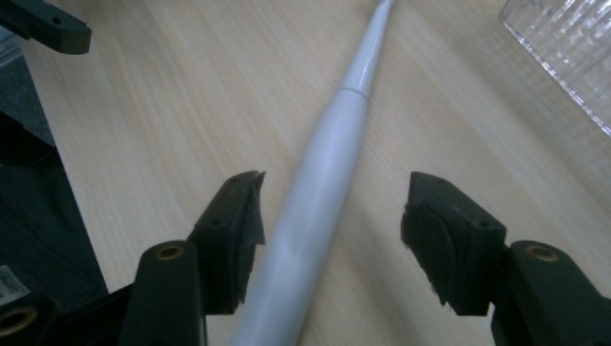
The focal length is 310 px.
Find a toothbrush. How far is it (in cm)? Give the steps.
Pixel: (281, 291)
Edges: (299, 168), (349, 185)
Size in pixels = √((349 − 299)² + (185 − 168)²) = 53 px
Real size ≈ 2.3 cm
Distance from the camera = focal length × real size ÷ size in pixels = 310 × 2.3 ÷ 53 = 13.5 cm
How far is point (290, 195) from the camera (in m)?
0.138
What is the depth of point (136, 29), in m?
0.192
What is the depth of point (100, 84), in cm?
18.5
